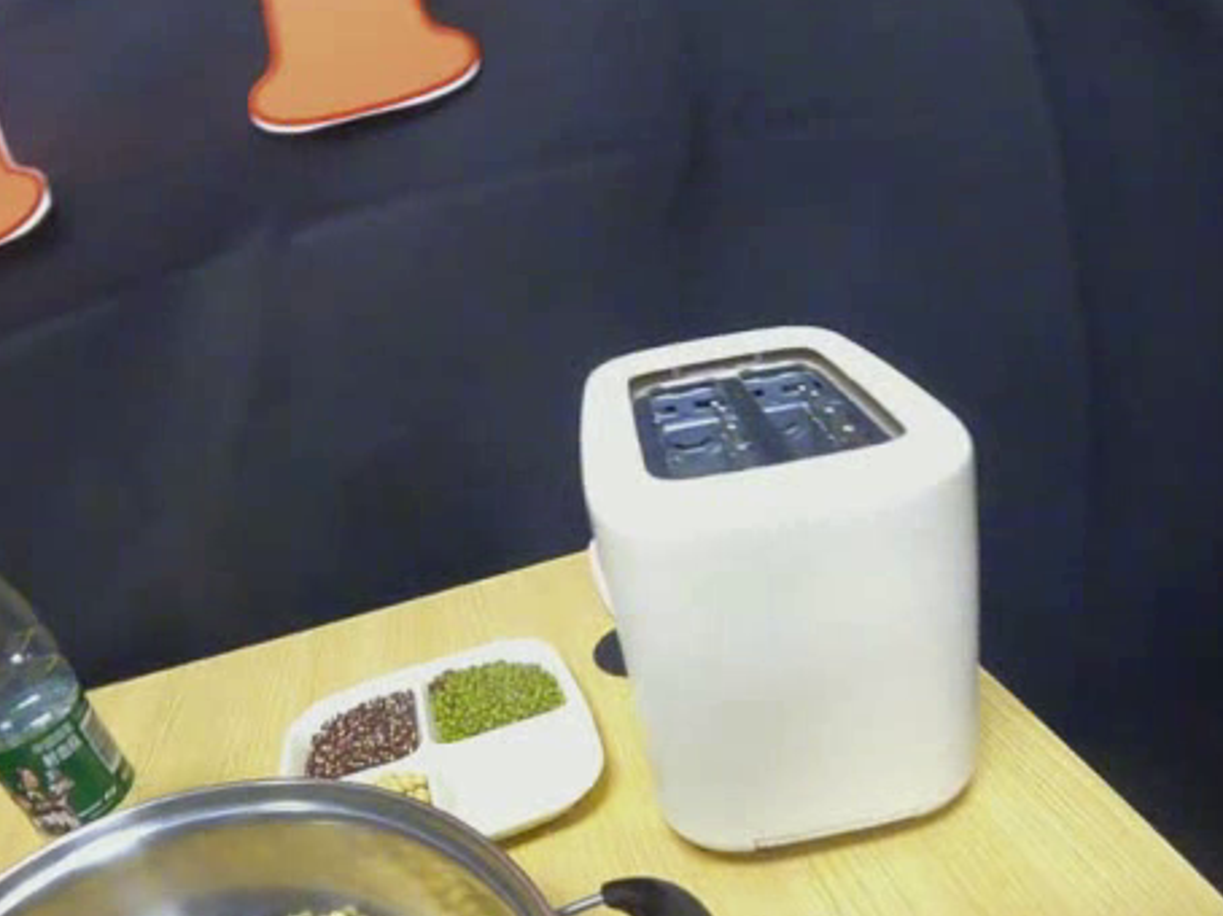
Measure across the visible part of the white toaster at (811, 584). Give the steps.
Real size ≈ 11.4 cm
Edge pixels: (606, 608), (978, 566)
Apparent size = √((978 − 606)² + (608 − 566)²) = 374 px
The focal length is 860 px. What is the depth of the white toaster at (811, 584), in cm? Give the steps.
Distance = focal length × real size / apparent size = 860 × 11.4 / 374 = 26.2 cm
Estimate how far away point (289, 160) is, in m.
0.483
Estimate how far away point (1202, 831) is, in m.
0.607
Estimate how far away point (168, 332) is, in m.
0.514
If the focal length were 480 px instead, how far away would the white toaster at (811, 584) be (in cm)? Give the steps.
Distance = focal length × real size / apparent size = 480 × 11.4 / 374 = 14.6 cm
